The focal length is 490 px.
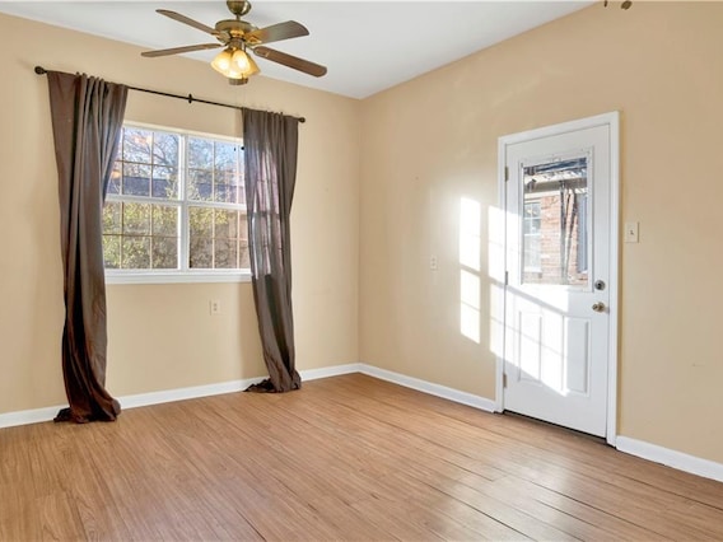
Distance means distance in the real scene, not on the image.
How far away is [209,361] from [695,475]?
12.0 feet

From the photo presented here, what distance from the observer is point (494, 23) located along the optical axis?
3503 millimetres

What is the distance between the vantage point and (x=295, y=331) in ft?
15.9

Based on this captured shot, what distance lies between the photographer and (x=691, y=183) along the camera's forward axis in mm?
2753

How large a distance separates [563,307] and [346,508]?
2034 millimetres

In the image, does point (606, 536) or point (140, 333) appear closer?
point (606, 536)

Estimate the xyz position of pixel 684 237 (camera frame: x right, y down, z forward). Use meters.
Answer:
(1.87, -0.19, 2.78)

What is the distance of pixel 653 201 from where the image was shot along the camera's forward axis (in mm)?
2915

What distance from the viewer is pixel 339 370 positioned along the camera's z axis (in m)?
5.17

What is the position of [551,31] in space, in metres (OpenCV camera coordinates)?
(1.36, -1.72, 3.47)

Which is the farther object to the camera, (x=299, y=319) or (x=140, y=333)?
(x=299, y=319)

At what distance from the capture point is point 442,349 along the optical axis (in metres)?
4.38

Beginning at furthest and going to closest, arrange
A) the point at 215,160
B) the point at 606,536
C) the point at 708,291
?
the point at 215,160 → the point at 708,291 → the point at 606,536

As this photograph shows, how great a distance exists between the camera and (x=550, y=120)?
11.4ft

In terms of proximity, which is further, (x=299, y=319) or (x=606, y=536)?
(x=299, y=319)

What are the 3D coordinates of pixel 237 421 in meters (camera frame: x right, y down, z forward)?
(-0.92, 1.12, 3.63)

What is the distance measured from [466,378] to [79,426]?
2.98 metres

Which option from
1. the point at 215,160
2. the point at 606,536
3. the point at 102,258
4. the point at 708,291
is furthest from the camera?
the point at 215,160

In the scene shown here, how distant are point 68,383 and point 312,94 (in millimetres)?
3369

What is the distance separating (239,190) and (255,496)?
289 cm

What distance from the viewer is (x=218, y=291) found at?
4408 millimetres

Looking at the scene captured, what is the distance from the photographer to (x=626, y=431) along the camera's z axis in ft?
9.97

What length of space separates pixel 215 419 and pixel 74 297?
1367 mm
